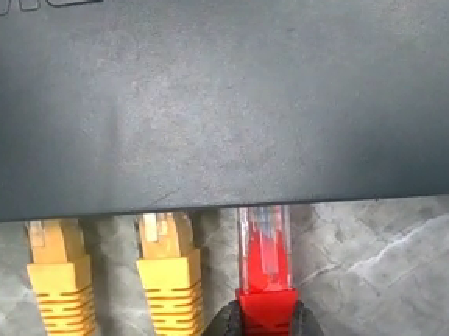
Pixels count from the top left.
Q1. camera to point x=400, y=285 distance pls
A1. 14.5 centimetres

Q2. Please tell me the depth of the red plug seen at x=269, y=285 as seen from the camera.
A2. 13.8 centimetres

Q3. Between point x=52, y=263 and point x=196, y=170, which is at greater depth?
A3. point x=52, y=263

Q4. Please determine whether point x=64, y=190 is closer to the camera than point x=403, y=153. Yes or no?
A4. no

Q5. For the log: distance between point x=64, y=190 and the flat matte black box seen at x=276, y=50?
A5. 5.5 centimetres

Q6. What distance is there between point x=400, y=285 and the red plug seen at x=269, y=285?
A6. 3.4 centimetres

